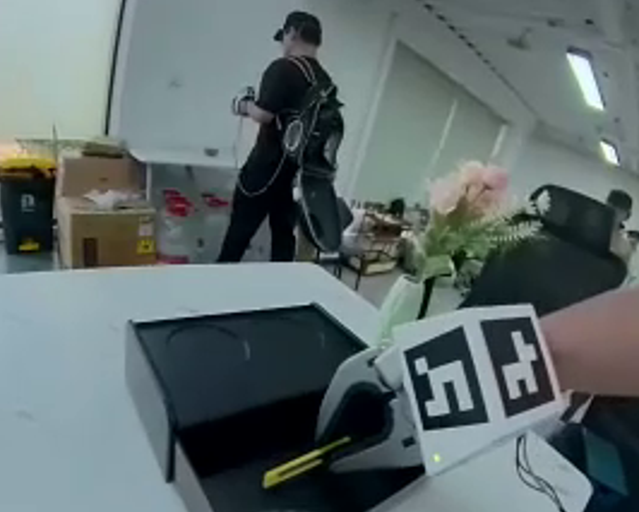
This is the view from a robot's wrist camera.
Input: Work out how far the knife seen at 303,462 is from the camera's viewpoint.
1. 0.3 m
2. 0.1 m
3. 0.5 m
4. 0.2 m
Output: 1
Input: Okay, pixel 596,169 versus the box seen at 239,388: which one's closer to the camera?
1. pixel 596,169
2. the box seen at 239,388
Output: 2
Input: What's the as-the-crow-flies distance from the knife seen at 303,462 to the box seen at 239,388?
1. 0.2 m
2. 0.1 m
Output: 2
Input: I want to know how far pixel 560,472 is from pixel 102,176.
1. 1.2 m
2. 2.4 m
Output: 2
